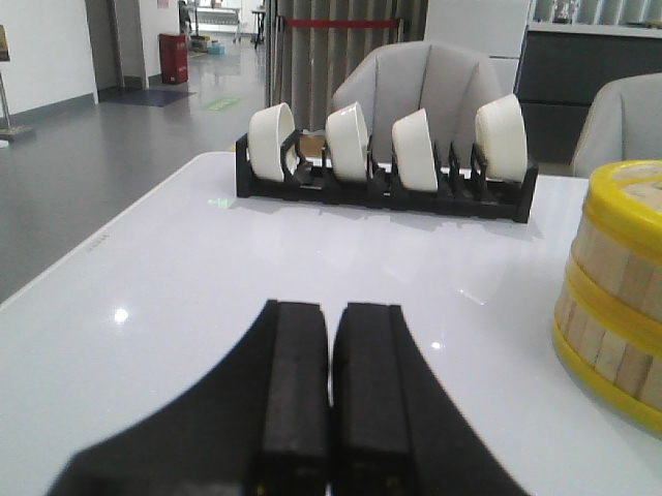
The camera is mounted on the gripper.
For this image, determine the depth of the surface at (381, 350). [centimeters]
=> approx. 9.5 cm
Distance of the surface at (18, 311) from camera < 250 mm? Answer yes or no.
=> no
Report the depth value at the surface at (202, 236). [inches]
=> approx. 23.6 in
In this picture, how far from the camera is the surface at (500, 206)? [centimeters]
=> approx. 67.9 cm
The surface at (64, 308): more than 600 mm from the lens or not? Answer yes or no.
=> no
